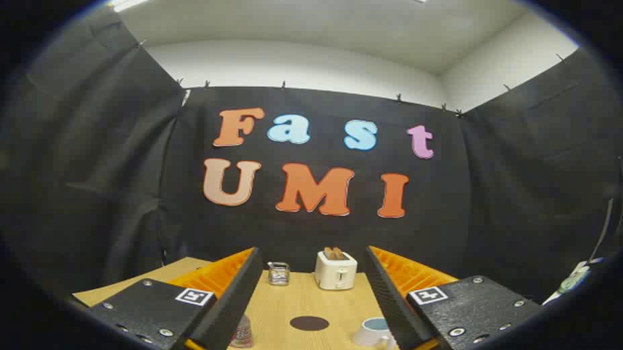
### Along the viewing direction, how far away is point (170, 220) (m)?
1.033 m

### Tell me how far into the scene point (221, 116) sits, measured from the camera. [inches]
47.3 in

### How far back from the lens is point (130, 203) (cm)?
85.6 cm

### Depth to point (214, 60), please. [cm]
147.8 cm

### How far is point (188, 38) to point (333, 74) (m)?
1.435 m

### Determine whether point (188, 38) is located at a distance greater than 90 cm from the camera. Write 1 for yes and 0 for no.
1

